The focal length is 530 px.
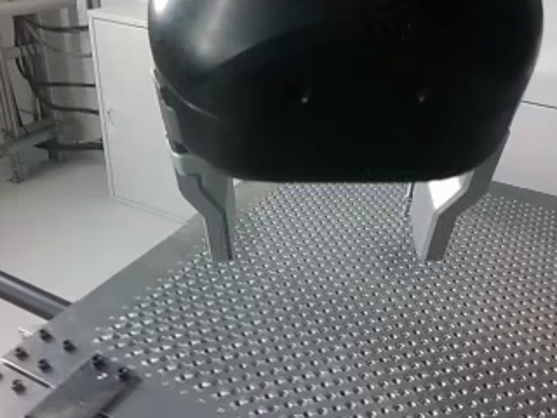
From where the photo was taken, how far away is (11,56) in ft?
6.880

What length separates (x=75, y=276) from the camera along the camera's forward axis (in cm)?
172.0

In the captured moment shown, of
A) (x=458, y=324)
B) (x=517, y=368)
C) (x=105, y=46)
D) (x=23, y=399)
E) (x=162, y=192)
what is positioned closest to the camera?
(x=23, y=399)

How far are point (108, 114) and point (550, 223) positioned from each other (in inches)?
61.98

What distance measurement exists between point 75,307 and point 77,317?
15 mm

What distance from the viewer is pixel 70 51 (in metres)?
2.062

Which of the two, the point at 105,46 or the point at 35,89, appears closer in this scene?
the point at 105,46

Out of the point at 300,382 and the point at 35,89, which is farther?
the point at 35,89

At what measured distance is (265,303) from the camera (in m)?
0.601

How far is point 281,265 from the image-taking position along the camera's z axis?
26.24 inches

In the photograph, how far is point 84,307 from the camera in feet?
1.873

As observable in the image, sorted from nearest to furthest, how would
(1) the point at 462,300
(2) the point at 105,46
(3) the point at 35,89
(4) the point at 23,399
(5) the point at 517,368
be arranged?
(4) the point at 23,399 → (5) the point at 517,368 → (1) the point at 462,300 → (2) the point at 105,46 → (3) the point at 35,89

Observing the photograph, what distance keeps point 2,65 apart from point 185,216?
3.047 ft

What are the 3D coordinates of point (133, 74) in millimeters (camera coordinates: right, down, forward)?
(-489, -454, 1809)

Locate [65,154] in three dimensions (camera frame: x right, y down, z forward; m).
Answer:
(-0.978, -0.251, 2.460)

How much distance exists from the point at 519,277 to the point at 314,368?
1.076 feet

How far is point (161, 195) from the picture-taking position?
6.572 ft

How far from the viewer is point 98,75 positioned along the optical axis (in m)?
1.886

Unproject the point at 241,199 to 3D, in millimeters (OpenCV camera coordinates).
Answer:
(-57, -15, 810)

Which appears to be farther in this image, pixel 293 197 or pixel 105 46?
pixel 105 46

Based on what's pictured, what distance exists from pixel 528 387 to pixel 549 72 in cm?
89.4

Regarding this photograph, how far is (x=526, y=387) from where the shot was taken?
1.700 ft

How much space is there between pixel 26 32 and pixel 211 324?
1.911m
